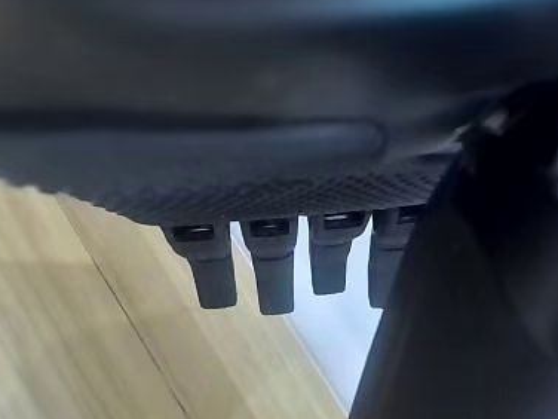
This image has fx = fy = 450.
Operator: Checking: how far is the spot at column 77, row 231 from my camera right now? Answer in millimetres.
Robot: 237 mm
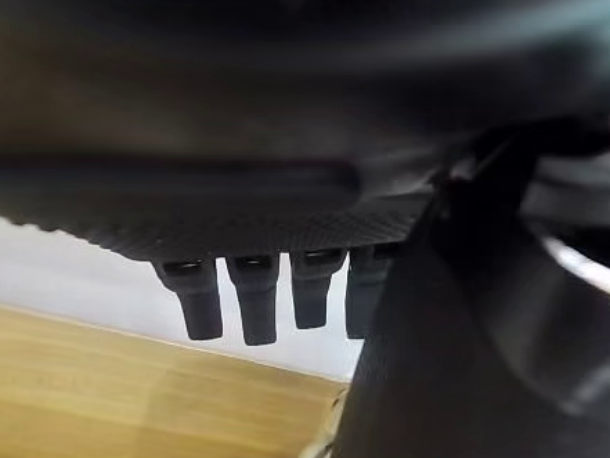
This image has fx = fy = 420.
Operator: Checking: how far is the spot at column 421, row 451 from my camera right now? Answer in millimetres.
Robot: 64 mm
